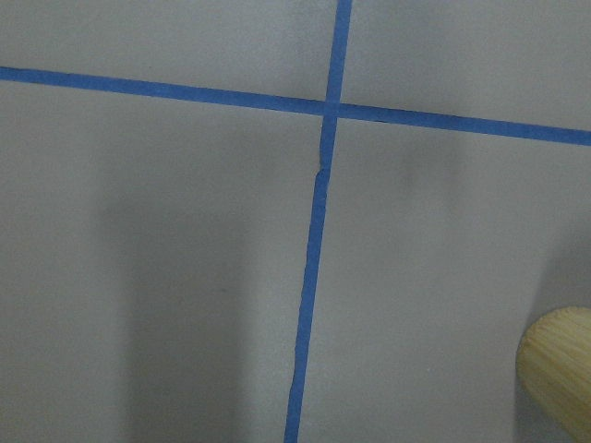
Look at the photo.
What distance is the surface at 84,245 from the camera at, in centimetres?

31.1 cm

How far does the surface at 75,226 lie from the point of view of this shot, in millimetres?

311 mm

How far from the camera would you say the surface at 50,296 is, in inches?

12.4 in

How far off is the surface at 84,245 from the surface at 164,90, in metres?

0.127 m

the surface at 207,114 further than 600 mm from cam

Nope

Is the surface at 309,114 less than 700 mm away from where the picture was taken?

Yep

